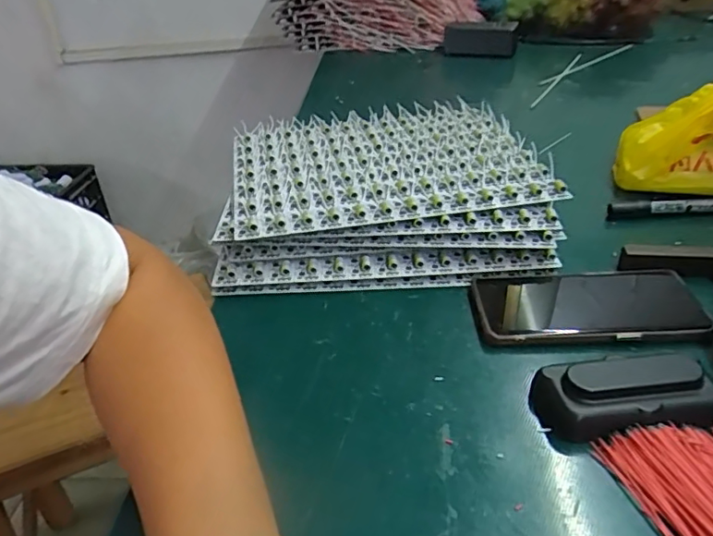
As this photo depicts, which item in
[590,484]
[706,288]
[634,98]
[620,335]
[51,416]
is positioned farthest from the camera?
[634,98]

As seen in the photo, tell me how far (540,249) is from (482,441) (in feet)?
0.623

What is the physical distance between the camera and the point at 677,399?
327 mm

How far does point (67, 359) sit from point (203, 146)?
126.8 centimetres

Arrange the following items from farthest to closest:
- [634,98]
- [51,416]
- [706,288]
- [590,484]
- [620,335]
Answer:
[634,98] > [51,416] > [706,288] > [620,335] > [590,484]

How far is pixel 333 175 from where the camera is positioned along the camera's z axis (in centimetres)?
53.1

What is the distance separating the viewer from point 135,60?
1378 mm

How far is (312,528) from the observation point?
289 millimetres

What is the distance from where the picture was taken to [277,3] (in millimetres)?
1072

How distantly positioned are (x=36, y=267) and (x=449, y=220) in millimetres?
308

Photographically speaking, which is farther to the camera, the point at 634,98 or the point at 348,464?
the point at 634,98

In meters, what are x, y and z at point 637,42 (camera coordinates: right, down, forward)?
(0.465, -0.371, 0.914)

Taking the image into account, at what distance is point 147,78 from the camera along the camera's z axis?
140.2 cm

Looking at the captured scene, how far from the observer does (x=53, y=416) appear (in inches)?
25.06

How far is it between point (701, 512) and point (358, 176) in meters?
0.366

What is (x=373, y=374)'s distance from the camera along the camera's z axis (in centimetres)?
38.0

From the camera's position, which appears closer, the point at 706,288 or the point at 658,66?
the point at 706,288

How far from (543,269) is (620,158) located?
0.208 meters

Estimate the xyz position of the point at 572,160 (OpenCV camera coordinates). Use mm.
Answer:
(386, -193, 990)

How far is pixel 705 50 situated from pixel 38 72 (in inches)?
59.03

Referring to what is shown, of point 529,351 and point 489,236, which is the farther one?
point 489,236

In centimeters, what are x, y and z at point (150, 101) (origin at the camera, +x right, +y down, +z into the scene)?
(-53.8, -43.4, 144.1)

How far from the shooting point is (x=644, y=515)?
290 millimetres
